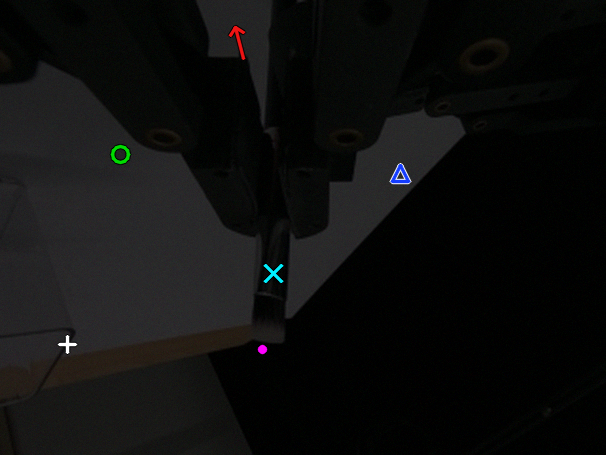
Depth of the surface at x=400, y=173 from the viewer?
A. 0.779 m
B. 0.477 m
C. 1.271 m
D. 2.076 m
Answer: B
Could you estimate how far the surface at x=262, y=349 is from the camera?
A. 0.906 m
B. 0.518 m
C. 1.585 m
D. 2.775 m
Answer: C
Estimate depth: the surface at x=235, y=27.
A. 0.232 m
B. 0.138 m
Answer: A
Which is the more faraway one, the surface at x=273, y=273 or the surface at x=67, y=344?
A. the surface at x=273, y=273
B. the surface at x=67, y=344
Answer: B
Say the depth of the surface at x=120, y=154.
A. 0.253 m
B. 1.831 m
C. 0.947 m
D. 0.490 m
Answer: A
